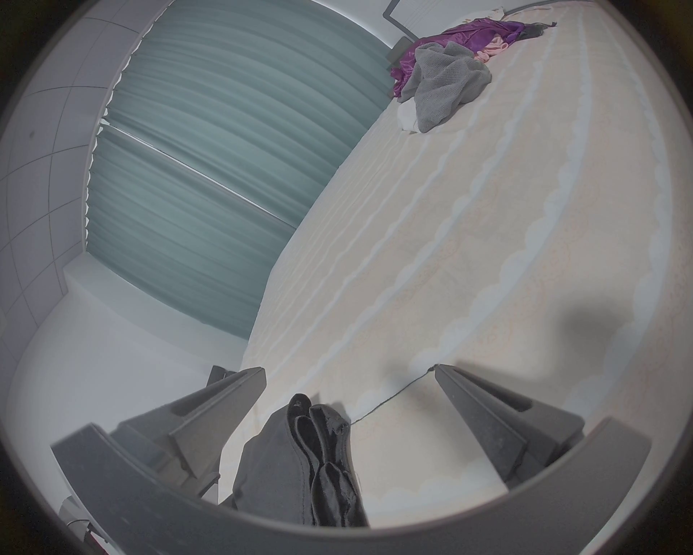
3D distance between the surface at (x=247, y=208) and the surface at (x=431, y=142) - 1.53 m
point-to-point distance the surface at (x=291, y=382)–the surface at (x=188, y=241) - 1.87 m
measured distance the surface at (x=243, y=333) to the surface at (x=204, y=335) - 0.48 m
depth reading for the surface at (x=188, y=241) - 1.41 m
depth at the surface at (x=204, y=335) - 1.82 m
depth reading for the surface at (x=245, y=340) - 2.14 m
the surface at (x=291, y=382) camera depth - 0.26 m
